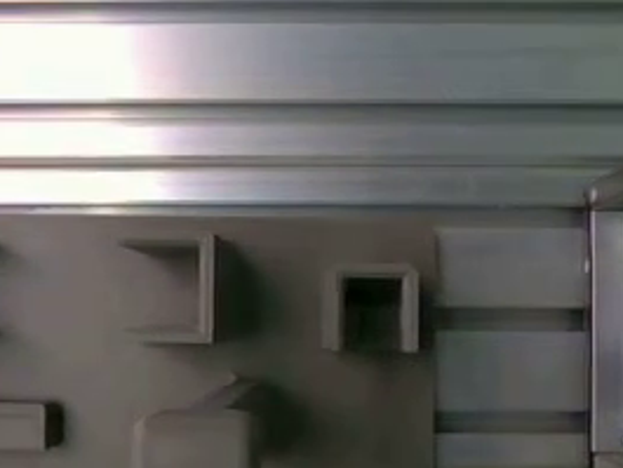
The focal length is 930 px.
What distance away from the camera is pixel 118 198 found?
366 mm

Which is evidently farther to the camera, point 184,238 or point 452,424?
point 452,424

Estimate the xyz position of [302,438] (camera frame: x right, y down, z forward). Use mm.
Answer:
(-3, 78, 349)

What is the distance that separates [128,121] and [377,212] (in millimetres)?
104

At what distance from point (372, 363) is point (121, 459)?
0.336ft

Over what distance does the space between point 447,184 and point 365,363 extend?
0.076 m

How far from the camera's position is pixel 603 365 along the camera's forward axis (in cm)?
34.3

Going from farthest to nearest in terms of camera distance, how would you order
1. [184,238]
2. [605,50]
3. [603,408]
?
[605,50] > [603,408] > [184,238]

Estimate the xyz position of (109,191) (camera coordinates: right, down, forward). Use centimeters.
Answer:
(-7.9, -1.6, 36.7)

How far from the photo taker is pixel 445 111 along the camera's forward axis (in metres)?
0.364

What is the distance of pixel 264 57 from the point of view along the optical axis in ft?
1.210

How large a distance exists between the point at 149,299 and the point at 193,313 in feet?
0.059

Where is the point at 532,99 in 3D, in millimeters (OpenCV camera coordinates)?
(86, -52, 363)

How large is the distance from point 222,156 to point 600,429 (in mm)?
178

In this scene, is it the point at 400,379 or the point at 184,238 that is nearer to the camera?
the point at 184,238

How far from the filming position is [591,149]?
36.1cm

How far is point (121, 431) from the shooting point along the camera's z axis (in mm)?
351

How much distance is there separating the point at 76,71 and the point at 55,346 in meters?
0.108

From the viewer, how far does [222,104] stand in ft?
1.209

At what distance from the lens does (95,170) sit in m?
0.368

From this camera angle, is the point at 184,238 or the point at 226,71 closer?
the point at 184,238

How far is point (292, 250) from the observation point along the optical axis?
356 mm

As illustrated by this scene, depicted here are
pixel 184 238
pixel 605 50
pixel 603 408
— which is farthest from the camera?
pixel 605 50
